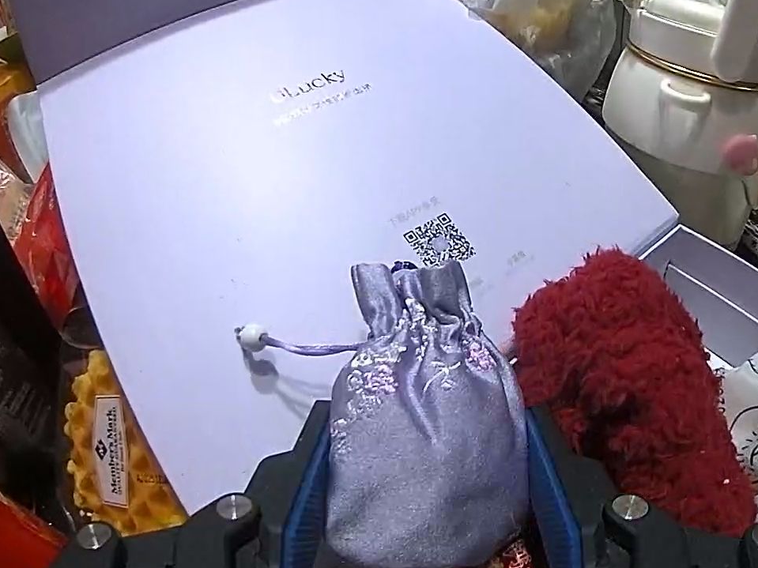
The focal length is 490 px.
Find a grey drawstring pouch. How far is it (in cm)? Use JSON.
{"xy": [426, 468], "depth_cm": 9.5}
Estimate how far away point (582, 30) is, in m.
0.293
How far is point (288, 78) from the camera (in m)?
0.185
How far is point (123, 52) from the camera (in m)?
0.176
